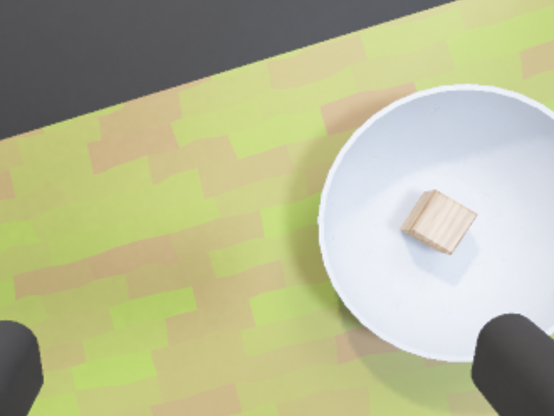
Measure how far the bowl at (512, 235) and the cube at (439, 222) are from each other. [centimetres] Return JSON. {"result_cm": 6}
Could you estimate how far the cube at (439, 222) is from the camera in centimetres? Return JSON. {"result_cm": 33}
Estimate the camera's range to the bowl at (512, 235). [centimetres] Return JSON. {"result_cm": 35}
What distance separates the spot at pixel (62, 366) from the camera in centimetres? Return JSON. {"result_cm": 36}
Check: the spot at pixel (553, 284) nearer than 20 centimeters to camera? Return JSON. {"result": false}
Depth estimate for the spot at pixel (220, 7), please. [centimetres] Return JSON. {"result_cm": 37}
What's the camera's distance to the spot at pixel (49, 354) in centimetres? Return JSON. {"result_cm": 36}
